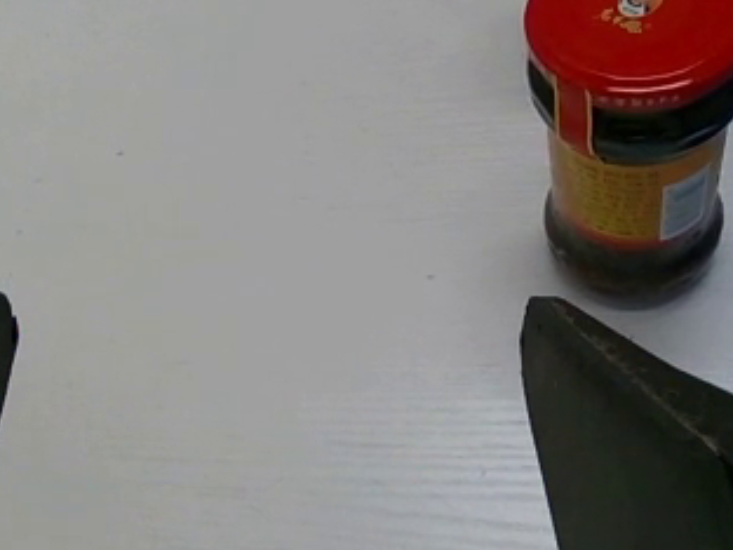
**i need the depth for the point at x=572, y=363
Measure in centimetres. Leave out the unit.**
13

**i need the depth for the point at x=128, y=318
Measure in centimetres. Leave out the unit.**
42

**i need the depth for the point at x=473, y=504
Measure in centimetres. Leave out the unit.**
35

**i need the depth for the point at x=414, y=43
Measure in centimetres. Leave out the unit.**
46

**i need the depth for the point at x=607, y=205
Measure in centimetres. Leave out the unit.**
32

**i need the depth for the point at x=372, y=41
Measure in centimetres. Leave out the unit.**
47

